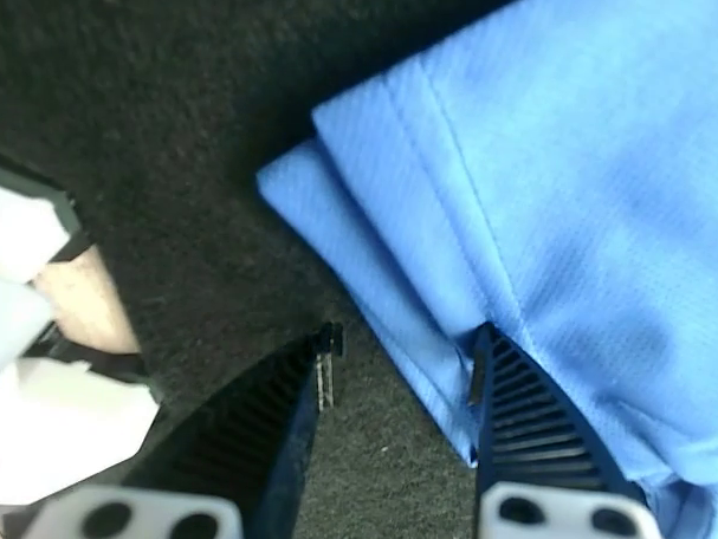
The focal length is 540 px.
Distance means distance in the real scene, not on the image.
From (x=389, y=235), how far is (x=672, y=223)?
0.205ft

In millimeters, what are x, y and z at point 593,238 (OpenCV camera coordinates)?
(53, -7, 122)

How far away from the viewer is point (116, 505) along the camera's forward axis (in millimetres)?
76

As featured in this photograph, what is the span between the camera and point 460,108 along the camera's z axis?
0.348ft

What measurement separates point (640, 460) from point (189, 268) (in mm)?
133

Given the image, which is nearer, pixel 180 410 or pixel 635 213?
pixel 635 213

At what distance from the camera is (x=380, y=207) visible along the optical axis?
0.116 metres

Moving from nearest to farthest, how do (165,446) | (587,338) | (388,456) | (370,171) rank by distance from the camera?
(165,446) → (370,171) → (587,338) → (388,456)

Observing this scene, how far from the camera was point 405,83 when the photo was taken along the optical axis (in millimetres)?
103

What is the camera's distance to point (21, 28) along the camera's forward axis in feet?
0.338

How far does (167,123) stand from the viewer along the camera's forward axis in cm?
11.3

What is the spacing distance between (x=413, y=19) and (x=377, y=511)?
0.506ft

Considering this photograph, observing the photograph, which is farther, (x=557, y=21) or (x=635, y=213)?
(x=635, y=213)

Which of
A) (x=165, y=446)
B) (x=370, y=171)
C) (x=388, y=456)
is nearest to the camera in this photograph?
(x=165, y=446)

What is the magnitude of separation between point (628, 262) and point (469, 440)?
7.0cm

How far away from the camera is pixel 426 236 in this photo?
0.396 feet

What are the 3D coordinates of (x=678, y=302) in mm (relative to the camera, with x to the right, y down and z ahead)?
(75, 8, 128)

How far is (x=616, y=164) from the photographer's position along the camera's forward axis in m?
0.116

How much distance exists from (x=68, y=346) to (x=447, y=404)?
4.05 inches

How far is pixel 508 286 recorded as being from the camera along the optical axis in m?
0.130

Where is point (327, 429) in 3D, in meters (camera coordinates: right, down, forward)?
(-0.010, 0.048, 0.162)

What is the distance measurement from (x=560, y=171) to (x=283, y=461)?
82 millimetres

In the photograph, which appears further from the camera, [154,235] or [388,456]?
[388,456]
